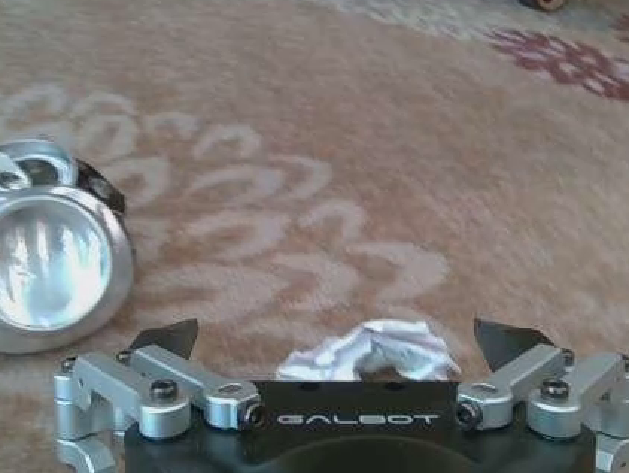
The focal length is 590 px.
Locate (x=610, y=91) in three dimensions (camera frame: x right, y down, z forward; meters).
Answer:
(0.305, -0.149, 0.592)

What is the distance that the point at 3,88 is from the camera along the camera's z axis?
0.36 metres

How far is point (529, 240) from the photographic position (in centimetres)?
33.5

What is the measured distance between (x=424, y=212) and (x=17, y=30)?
0.35m

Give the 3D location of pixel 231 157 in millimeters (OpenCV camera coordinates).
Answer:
(-50, -48, 349)

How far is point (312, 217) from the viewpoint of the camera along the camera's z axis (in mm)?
315

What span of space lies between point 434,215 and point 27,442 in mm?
233

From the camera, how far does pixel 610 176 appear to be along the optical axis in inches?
16.75

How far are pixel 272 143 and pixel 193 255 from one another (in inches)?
4.87

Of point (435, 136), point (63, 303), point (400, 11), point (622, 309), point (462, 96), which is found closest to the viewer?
point (63, 303)

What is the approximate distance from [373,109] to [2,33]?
0.29 m

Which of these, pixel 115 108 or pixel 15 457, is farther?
pixel 115 108

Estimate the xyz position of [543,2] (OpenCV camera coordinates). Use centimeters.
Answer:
(34.8, -35.6, 86.4)

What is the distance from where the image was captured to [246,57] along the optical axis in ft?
1.59

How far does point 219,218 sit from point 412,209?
11.3 centimetres

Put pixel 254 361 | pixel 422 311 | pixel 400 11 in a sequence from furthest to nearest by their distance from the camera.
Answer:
1. pixel 400 11
2. pixel 422 311
3. pixel 254 361

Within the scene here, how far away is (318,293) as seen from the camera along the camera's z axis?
267 millimetres

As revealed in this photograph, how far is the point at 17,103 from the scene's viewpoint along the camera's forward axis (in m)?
0.35

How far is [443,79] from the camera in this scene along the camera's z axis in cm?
52.6

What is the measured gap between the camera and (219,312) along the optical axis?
0.25 m

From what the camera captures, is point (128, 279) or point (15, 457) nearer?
point (15, 457)

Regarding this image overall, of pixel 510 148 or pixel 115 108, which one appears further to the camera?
pixel 510 148

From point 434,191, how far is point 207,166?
0.453 feet
